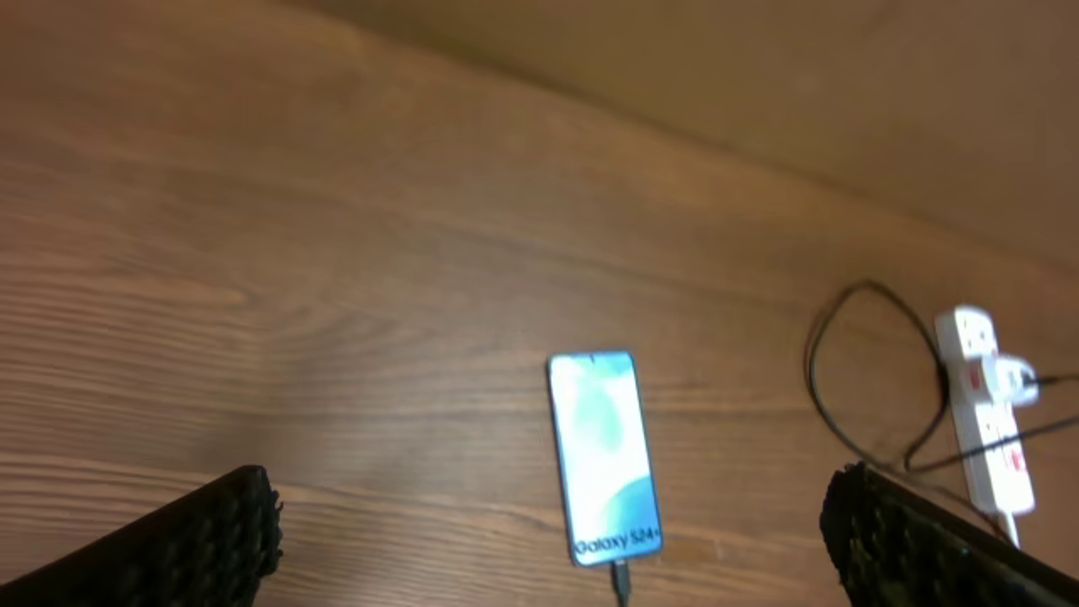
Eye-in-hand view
If this image were displayed normally, would the white power strip show up on the right or left half?
[A] left [B] right
B
Moving the white power strip the greatest distance sideways to touch a side border, which border, left or right, would it touch?
[A] left [B] right
A
